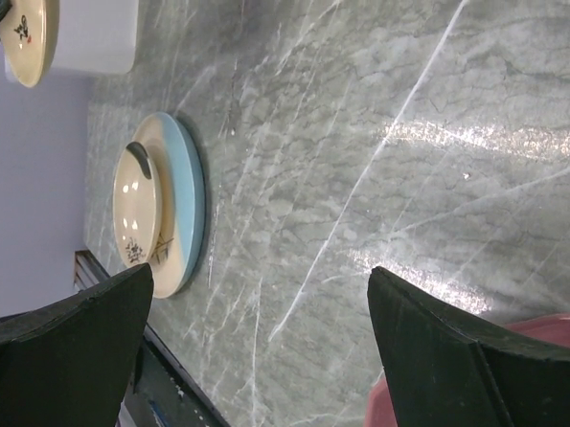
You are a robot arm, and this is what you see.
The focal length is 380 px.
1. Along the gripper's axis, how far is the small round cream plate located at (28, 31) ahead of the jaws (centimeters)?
roughly 21.4 centimeters
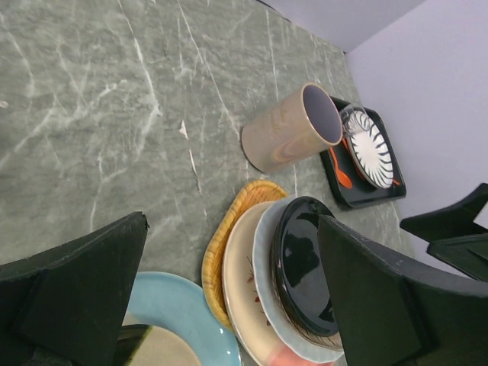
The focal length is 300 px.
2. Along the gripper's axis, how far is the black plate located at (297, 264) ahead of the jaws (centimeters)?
roughly 5.8 centimeters
